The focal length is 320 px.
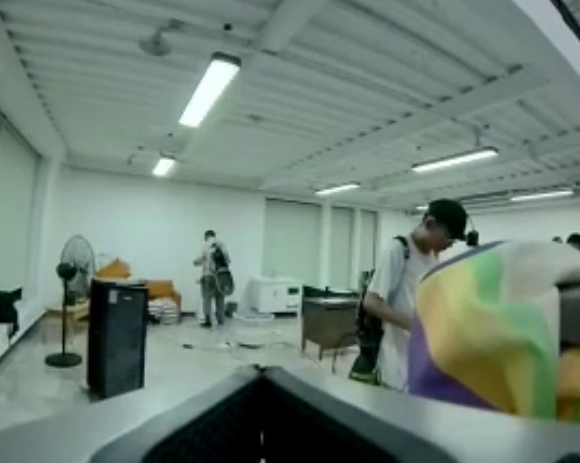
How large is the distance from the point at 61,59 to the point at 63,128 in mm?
1981

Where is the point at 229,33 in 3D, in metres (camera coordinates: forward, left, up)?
(2.018, 0.404, 1.393)

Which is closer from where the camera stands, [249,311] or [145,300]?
[145,300]

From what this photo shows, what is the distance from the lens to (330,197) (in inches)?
226.03

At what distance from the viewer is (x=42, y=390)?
2.310 m

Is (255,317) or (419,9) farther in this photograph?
(255,317)

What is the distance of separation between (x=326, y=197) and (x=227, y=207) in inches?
72.56

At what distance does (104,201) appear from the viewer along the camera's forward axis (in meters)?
5.089

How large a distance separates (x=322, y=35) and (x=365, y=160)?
2968mm

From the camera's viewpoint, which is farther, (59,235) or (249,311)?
(249,311)

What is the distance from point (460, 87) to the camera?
2657mm

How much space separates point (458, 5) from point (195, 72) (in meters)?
2.072

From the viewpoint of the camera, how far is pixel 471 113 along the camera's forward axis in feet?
9.005

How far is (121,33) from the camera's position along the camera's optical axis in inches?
76.48

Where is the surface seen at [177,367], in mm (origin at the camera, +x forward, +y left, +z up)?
(3517, 1270, -1596)

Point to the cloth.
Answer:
[509,330]

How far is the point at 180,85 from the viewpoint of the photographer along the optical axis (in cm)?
274.9

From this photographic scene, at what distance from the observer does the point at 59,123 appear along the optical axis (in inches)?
141.10
